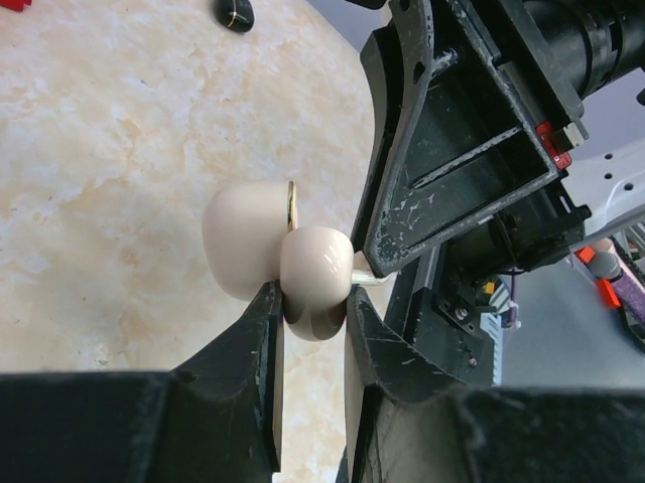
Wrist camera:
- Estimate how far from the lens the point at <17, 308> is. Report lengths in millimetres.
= 236
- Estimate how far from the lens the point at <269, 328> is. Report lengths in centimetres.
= 10.5
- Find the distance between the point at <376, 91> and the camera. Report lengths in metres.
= 0.212
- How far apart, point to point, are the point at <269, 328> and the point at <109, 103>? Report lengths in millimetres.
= 309
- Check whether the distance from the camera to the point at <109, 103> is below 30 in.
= yes
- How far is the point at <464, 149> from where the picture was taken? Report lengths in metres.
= 0.178
